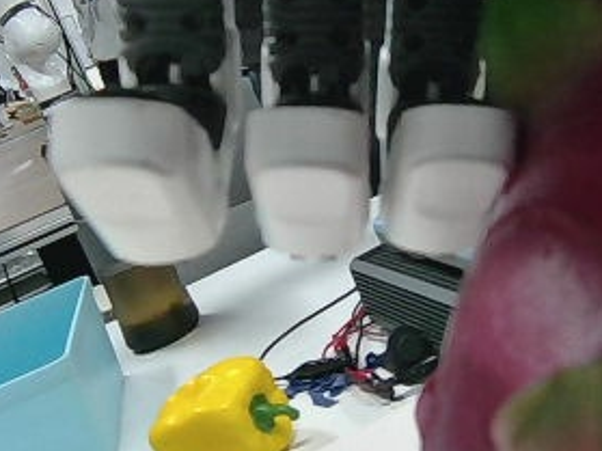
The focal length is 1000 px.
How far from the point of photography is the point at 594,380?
94mm

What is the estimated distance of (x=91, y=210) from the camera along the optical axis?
0.430 ft

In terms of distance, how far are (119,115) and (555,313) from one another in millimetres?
60

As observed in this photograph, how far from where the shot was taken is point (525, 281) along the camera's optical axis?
0.103 meters

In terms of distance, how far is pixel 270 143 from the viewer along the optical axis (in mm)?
149

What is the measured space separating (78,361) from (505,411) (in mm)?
688

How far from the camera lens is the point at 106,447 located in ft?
2.555

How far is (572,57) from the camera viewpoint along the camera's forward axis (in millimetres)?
116

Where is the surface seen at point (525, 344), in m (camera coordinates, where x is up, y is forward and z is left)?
(-0.012, 0.101, -0.023)

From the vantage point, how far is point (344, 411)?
29.12 inches

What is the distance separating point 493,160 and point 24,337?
0.842m

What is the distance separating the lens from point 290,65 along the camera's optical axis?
148mm

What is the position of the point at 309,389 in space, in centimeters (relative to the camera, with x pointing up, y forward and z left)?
(-12.9, 78.9, -0.7)

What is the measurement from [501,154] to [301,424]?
63.8 centimetres

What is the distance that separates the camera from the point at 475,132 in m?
0.125

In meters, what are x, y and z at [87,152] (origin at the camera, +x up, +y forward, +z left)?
(0.009, 0.125, 0.027)
